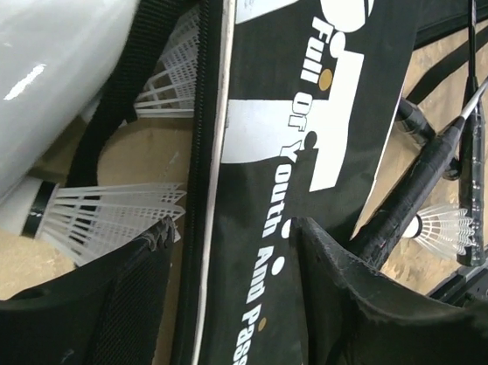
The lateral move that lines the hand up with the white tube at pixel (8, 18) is 0.070 m to the left.
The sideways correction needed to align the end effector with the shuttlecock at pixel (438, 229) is 0.190 m to the right.
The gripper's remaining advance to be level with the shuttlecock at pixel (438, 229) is 0.125 m.
